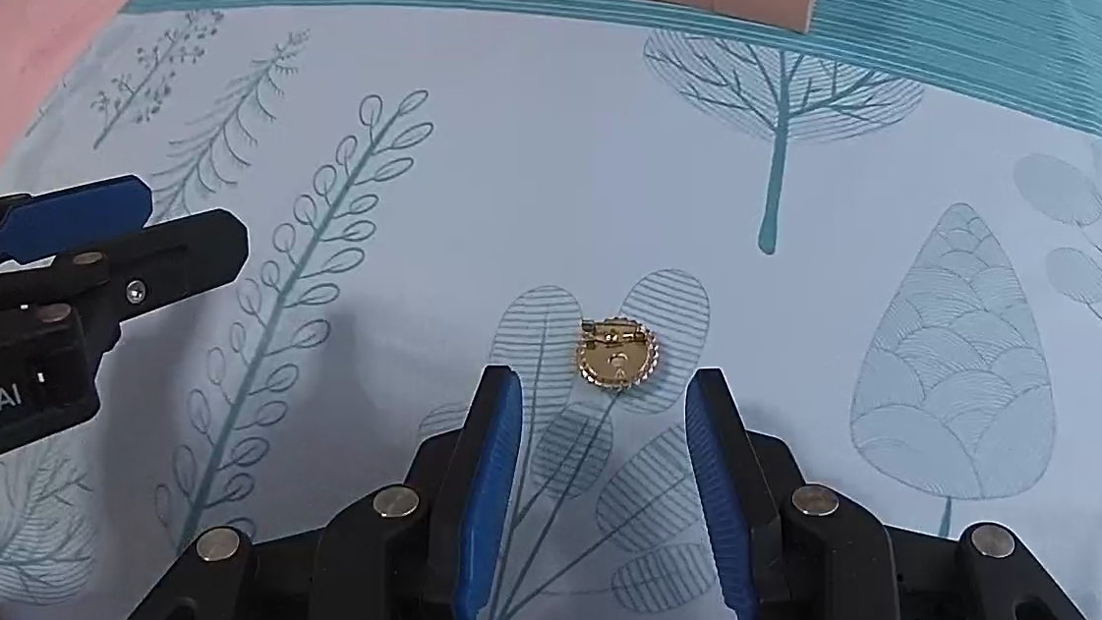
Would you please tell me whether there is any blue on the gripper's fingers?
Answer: Yes, their inner pads are blue.
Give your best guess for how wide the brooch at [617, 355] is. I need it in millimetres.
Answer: Around 19 mm
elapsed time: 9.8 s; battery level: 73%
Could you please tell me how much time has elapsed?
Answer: 9.8 s
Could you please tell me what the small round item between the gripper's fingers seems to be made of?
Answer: It seems to be made of gold-coloured metal.
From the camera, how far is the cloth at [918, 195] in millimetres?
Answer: Around 161 mm
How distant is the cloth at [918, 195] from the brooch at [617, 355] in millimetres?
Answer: Around 99 mm
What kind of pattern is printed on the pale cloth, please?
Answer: Trees, leaves and plant stems
